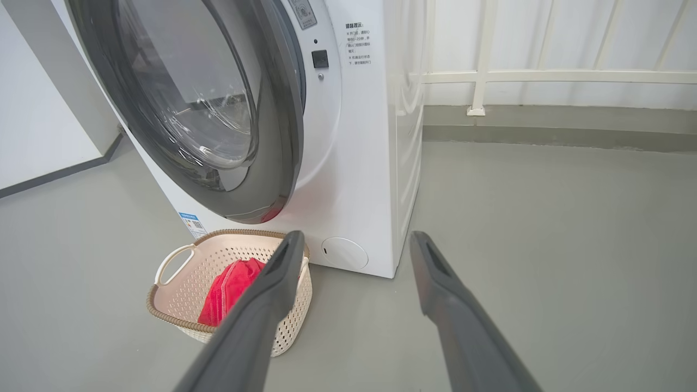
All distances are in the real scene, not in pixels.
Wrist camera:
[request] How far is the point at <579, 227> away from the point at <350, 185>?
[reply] 604 mm
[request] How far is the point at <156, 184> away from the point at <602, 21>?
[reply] 1764 mm
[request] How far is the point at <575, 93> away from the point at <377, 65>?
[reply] 1162 mm
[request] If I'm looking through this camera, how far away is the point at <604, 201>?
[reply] 698 mm
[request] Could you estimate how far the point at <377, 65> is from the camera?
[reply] 321 mm
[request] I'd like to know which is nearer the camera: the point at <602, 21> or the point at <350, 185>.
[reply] the point at <350, 185>
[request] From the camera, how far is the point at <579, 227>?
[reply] 633 mm
